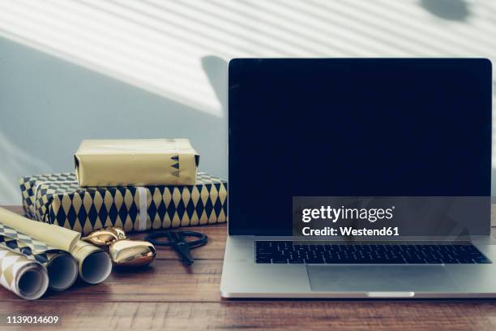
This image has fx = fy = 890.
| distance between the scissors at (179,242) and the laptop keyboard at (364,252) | 242 mm |
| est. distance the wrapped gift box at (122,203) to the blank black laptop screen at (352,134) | 335 mm |
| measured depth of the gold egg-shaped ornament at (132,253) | 1045 mm |
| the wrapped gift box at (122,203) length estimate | 282 mm |
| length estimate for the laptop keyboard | 282 mm |
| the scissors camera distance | 1148 mm |
